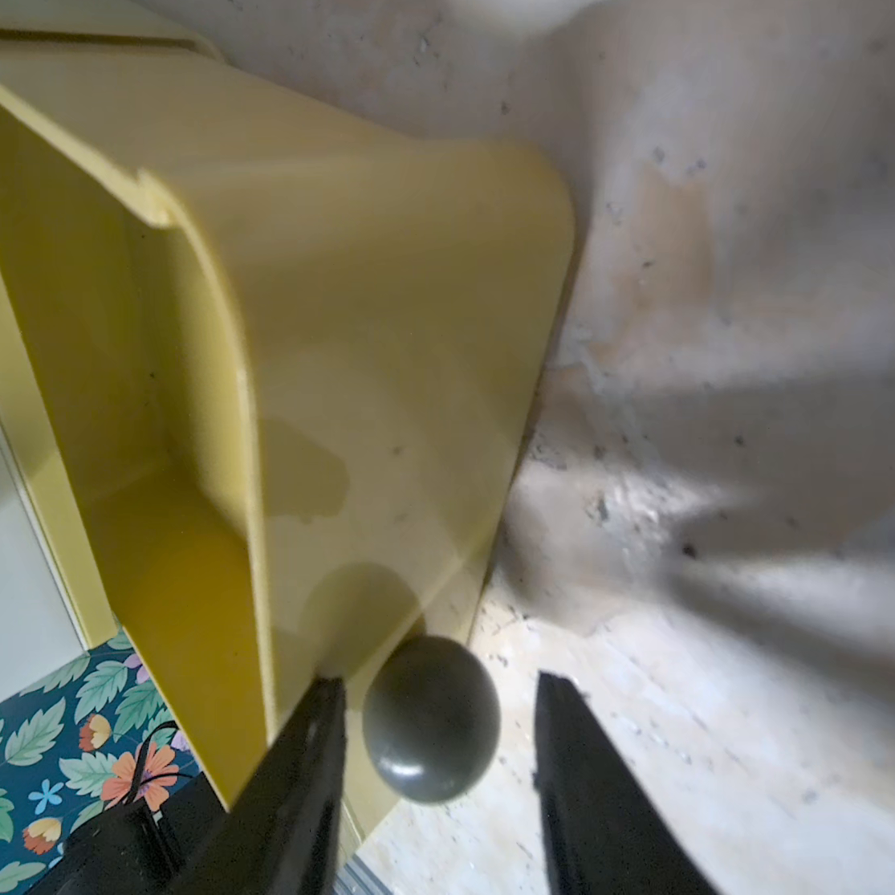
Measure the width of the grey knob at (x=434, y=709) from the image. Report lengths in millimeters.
25 millimeters or so.
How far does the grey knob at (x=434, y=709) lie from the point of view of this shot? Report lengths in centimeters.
It's about 9.6 centimeters away.
